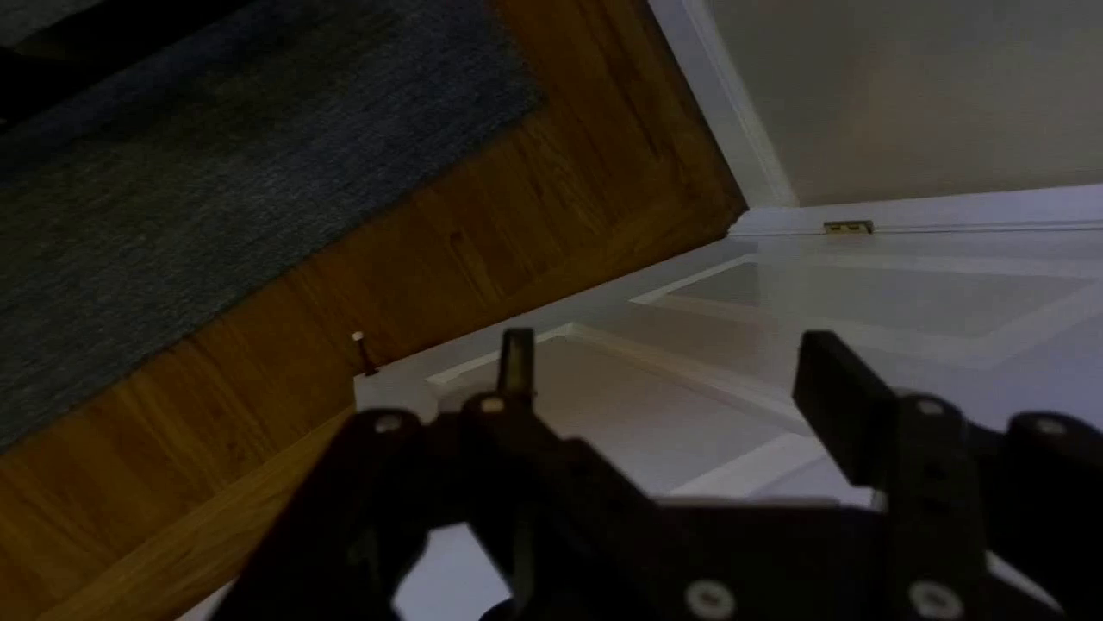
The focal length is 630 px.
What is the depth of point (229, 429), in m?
1.087
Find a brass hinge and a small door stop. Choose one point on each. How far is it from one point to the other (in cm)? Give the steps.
Brass hinge: pixel (849, 226), depth ≈ 106.5 cm
Small door stop: pixel (362, 353), depth ≈ 114.6 cm
Gap across the image ≈ 87.2 cm
Depth gap = 114.6 - 106.5 = 8.1 cm
Distance = sqrt(gap across the image^2 + depth gap^2) = sqrt(87.2^2 + 8.1^2) = 87.6 cm
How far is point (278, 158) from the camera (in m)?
1.060
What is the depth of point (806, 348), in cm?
16.1
